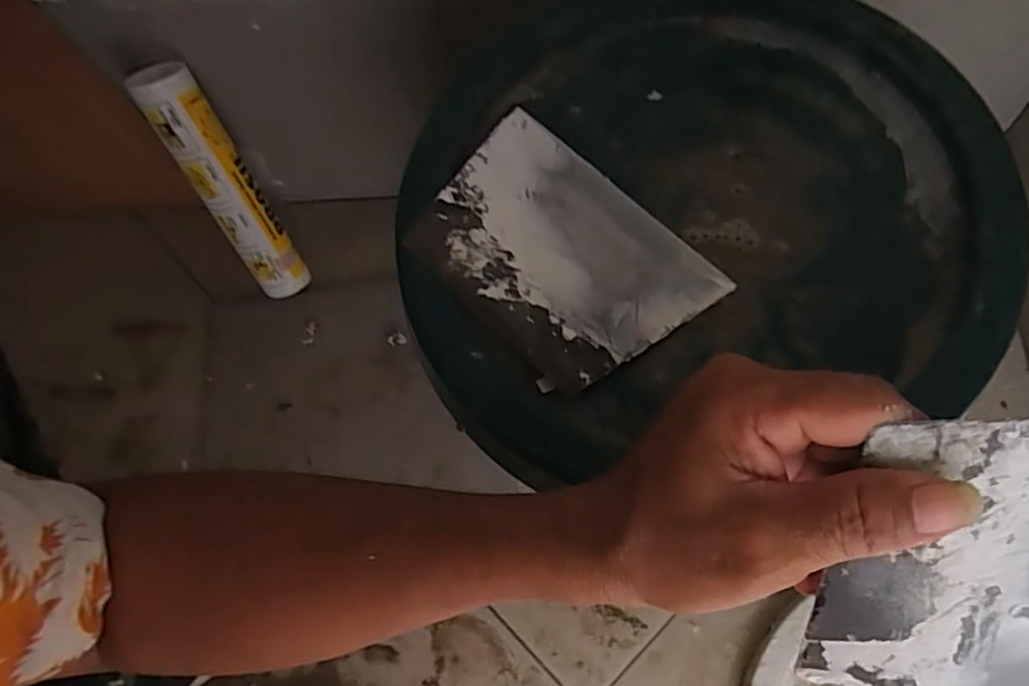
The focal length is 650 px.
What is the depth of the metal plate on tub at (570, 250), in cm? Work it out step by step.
Edge pixels: (455, 174), (656, 344)
Physical size ≈ 12.8 cm
Size in the image = √((656 − 455)² + (344 − 174)²) = 263 px
Depth = focal length × physical size / size in the image = 650 × 12.8 / 263 = 31.6 cm
